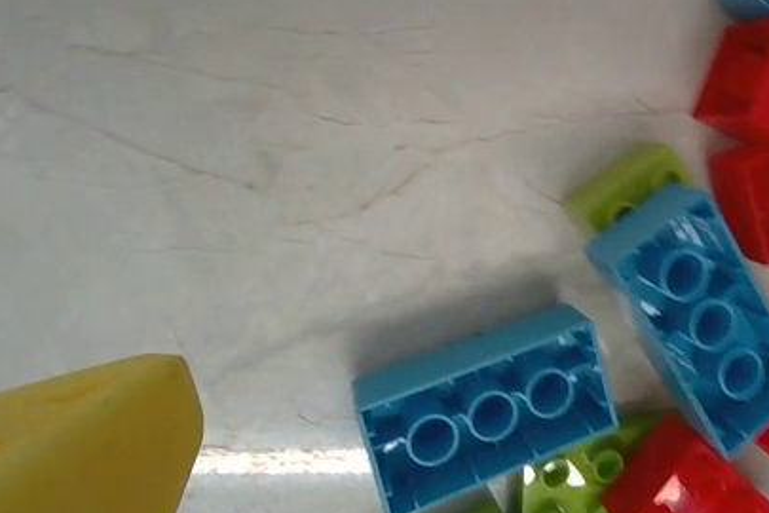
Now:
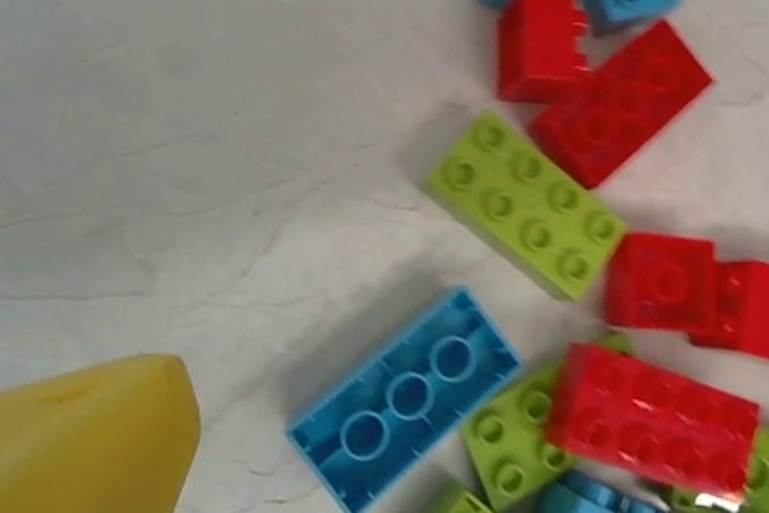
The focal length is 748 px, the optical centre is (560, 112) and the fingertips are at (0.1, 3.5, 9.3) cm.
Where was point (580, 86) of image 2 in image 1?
out of view
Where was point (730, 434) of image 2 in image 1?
out of view
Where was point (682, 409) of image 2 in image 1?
out of view
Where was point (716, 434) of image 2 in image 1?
out of view
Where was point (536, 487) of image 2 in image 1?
out of view
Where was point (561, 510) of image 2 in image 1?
out of view
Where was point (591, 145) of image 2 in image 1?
out of view
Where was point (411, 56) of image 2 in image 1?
[622, 33]
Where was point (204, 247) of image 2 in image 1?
[335, 163]
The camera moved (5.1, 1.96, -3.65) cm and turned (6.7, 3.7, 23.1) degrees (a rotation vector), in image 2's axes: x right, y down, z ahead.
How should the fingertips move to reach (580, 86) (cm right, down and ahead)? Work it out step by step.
Same point in image 1: out of view, so can't triangulate
Depth by eye: about 25.8 cm
Right of the camera = (x - centre x) * depth / focal length = (580 - 560) * 25.8 / 748 = 0.7 cm
Down from the camera = (y - centre y) * depth / focal length = (86 - 112) * 25.8 / 748 = -0.9 cm
From the fingertips = (right, down, depth) - fingertips = (0.7, -0.9, 25.8) - (0.1, 3.5, 9.3) = (0.6, -4.4, 16.5) cm
Between the fingers? no
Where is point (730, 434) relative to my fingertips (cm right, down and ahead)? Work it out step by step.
Same point in image 1: out of view, so can't triangulate
Depth by eye: about 23.3 cm
Right of the camera = (x - centre x) * depth / focal length = (730 - 560) * 23.3 / 748 = 5.3 cm
Down from the camera = (y - centre y) * depth / focal length = (434 - 112) * 23.3 / 748 = 10.0 cm
From the fingertips = (right, down, depth) - fingertips = (5.3, 10.0, 23.3) - (0.1, 3.5, 9.3) = (5.2, 6.5, 14.0) cm
Between the fingers? no
